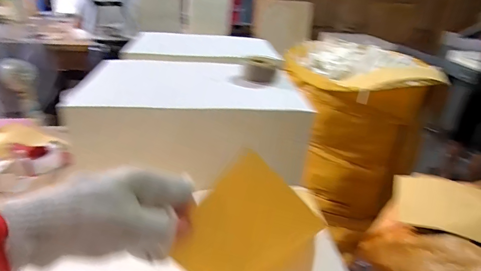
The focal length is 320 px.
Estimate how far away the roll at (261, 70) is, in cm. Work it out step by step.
Edges: (243, 67), (278, 67)
True size ≈ 6.9 cm
Size in the image = 278 - 243 = 35 px
Depth = focal length · true size / size in the image = 320 · 6.9 / 35 = 63.1 cm
